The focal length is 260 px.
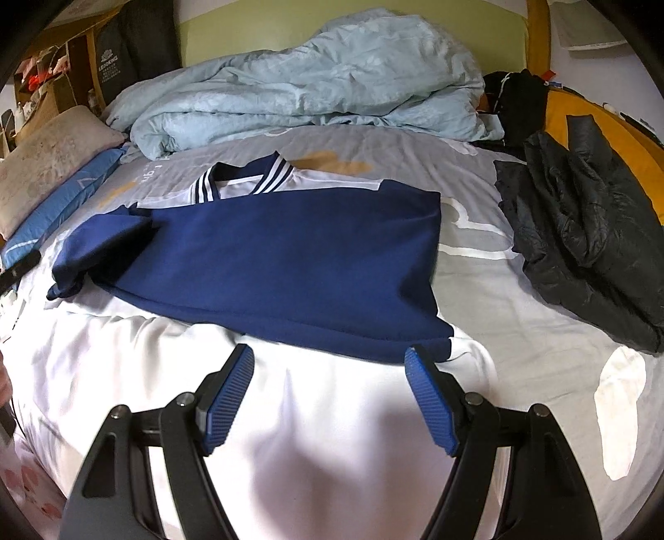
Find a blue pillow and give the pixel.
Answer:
(67, 208)

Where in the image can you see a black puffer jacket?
[589,245]

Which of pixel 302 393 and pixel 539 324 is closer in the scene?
pixel 302 393

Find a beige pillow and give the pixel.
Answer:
(46,166)

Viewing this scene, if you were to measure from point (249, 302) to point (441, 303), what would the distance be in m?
0.157

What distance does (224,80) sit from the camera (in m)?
0.531

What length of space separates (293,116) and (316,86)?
10.1 cm

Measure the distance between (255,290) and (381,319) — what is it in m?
0.113

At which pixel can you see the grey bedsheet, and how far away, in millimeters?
(477, 266), 216 millimeters

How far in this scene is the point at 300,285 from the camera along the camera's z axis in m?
0.206

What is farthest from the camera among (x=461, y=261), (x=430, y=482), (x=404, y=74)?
(x=404, y=74)

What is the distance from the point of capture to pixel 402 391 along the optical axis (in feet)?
0.413

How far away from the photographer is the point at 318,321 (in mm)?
157

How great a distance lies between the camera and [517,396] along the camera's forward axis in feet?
0.421

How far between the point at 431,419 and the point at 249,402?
0.111 meters

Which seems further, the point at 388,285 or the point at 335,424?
the point at 388,285

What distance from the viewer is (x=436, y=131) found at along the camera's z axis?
1.590 ft

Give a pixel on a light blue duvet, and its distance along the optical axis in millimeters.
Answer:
(311,79), 484 millimeters

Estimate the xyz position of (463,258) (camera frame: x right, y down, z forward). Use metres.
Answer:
(0.130, -0.022, 0.225)

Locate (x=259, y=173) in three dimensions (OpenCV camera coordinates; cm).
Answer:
(-11.4, -17.6, 37.8)

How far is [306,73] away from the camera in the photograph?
1.633 ft

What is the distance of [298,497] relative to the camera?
0.309 feet
